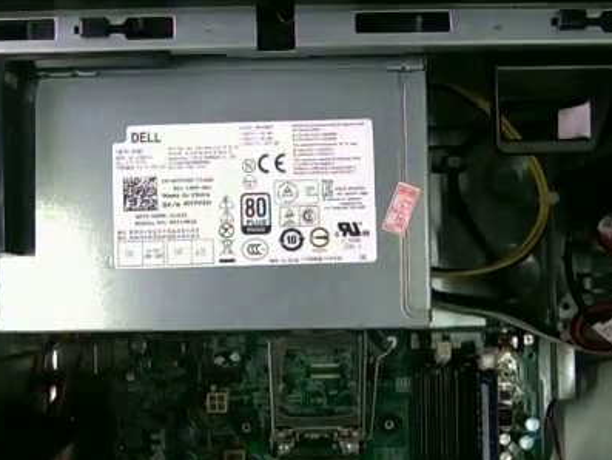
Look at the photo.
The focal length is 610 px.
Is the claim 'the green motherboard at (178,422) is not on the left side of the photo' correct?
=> No
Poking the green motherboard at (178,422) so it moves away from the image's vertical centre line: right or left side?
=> Right
